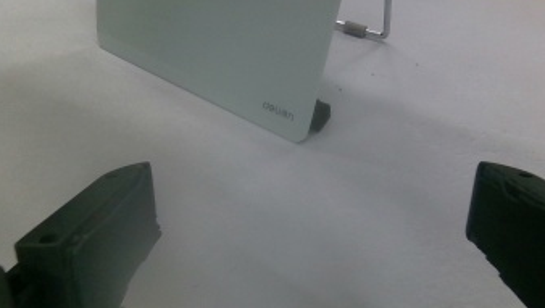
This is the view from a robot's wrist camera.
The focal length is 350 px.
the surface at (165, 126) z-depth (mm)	217
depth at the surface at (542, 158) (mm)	185
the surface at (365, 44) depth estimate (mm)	284
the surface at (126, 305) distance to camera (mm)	138
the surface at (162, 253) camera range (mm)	154
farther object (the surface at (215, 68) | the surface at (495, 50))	surface at (495, 50)
